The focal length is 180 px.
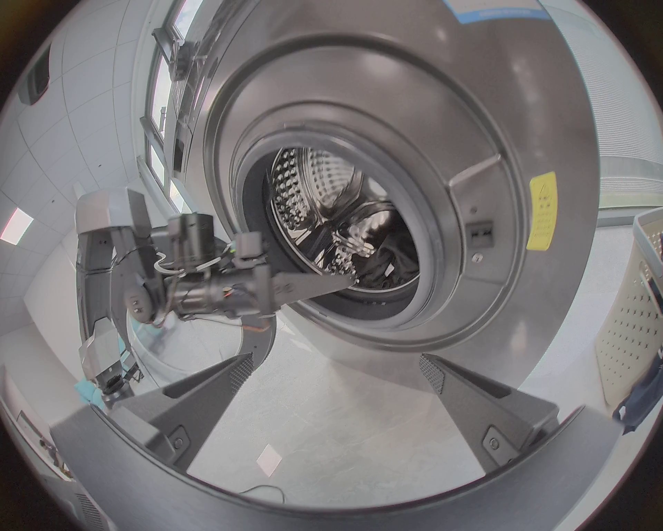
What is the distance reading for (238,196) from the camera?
0.243 metres

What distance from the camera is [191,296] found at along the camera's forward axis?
165 millimetres

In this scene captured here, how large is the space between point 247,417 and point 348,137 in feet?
3.043

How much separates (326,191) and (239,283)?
43.6 cm

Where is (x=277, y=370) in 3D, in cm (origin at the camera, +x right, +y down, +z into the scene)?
(-24.6, 47.3, 72.0)

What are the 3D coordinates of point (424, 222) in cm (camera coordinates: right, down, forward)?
(7.4, -3.5, 13.3)

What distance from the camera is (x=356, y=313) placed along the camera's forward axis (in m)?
0.331

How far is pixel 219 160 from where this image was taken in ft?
0.718

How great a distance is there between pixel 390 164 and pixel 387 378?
1.783ft

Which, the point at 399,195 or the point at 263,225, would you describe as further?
the point at 263,225

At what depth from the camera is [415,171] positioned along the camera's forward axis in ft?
0.377

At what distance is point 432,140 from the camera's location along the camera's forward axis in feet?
0.311

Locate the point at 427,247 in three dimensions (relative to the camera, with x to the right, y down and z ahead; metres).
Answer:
(0.083, -0.016, 0.145)

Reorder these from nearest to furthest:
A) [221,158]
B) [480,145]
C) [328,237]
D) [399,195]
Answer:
[480,145]
[399,195]
[221,158]
[328,237]

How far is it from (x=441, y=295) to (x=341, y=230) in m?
0.454

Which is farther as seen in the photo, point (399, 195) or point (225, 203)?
point (225, 203)

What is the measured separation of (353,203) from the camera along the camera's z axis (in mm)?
492

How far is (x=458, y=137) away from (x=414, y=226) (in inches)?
2.96

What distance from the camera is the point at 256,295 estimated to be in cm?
16.9

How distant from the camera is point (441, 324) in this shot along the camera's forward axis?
20.8cm

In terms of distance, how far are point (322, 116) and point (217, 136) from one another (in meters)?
0.171

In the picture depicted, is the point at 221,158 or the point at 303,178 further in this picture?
the point at 303,178

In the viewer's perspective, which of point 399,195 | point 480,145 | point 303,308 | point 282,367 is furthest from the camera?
point 282,367
